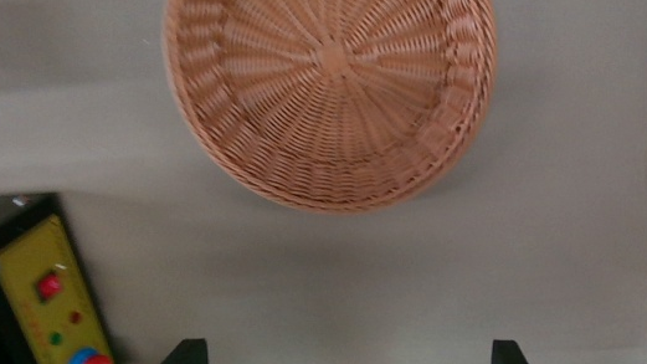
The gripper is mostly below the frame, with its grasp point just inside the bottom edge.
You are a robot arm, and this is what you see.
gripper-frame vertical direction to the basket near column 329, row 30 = up
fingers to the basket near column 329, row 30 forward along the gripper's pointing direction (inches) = 12.8
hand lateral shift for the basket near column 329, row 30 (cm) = left by 4.3
